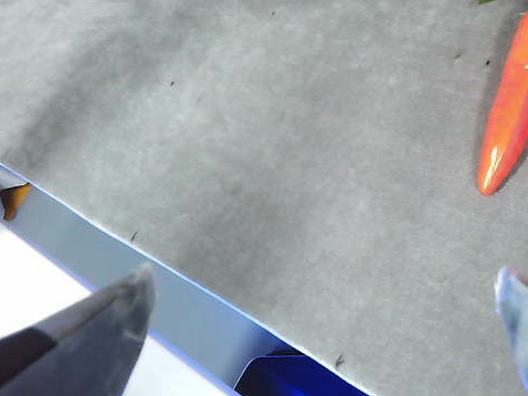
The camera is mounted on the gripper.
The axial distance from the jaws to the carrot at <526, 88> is 0.221 m.
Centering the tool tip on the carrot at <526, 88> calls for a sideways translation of 0.132 m right.
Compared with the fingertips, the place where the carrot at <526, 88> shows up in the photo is higher.
